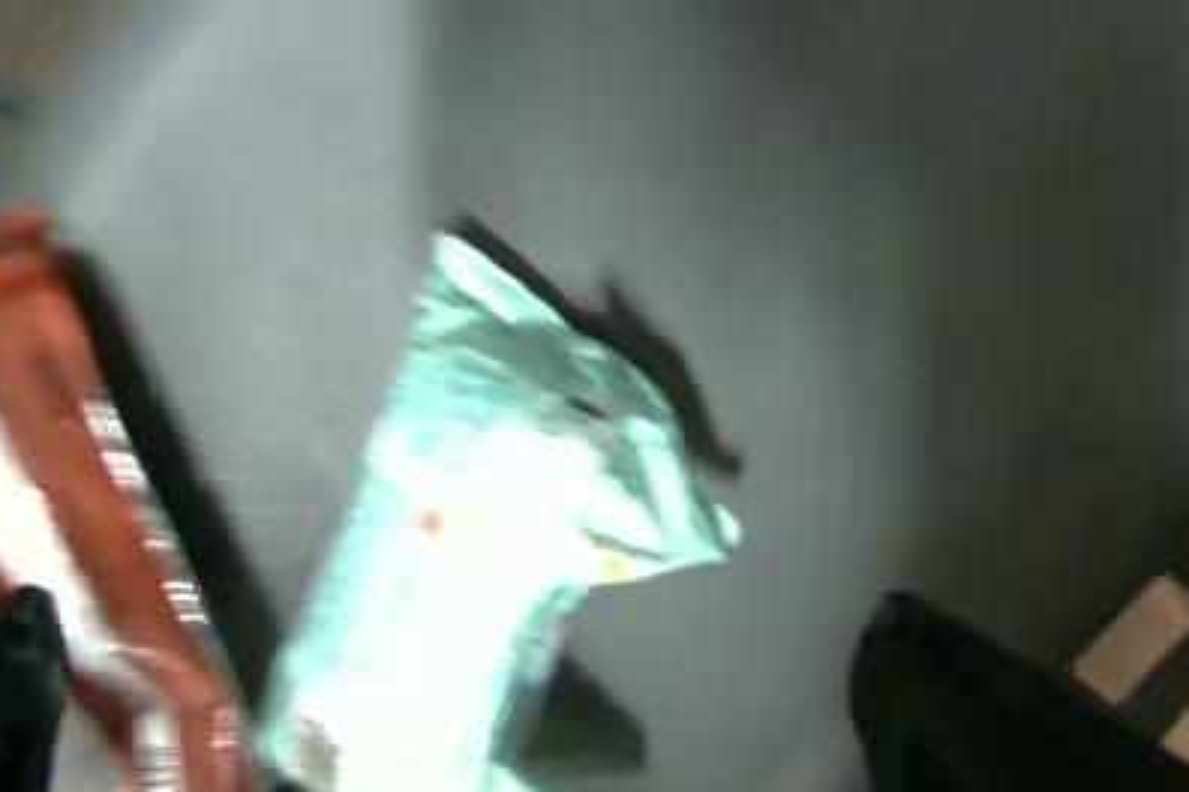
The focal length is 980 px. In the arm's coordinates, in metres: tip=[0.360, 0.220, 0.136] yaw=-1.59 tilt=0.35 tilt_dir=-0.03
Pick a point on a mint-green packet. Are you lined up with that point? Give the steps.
Mint-green packet: at (490, 556)
Where the gripper would land: (445, 410)
Gap right in the image ≈ 0.008 m
Gap up in the image ≈ -0.017 m
Image right, in the arm's axes = (cos(yaw), sin(yaw)) = (cos(-1.59), sin(-1.59)) = (-0.019, -1.000)
Image up, in the arm's axes = (-sin(yaw), cos(yaw)) = (1.000, -0.019)
Move = gap right * image right + gap up * image up = 0.008 * (-0.019, -1.000) + (-0.017) * (1.000, -0.019) = (-0.017, -0.008) m
New position = tip + move = (0.360, 0.220) + (-0.017, -0.008) = (0.343, 0.212) m
Distance to move = sqrt((-0.017)^2 + (-0.008)^2) = 0.019 m
Lined up (within 0.02 m)? 0.019 < 0.02, so yes
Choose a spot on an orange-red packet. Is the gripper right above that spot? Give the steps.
Orange-red packet: at (40, 508)
Where the gripper would land: (445, 410)
Gap right in the image ≈ -0.076 m
Gap up in the image ≈ -0.015 m
Image right, in the arm's axes = (cos(yaw), sin(yaw)) = (cos(-1.59), sin(-1.59)) = (-0.019, -1.000)
Image up, in the arm's axes = (-sin(yaw), cos(yaw)) = (1.000, -0.019)
Move = gap right * image right + gap up * image up = -0.076 * (-0.019, -1.000) + (-0.015) * (1.000, -0.019) = (-0.014, 0.076) m
New position = tip + move = (0.360, 0.220) + (-0.014, 0.076) = (0.346, 0.296) m
Distance to move = sqrt((-0.014)^2 + 0.076^2) = 0.077 m
Lined up (within 0.02 m)? 0.077 >= 0.02, so no
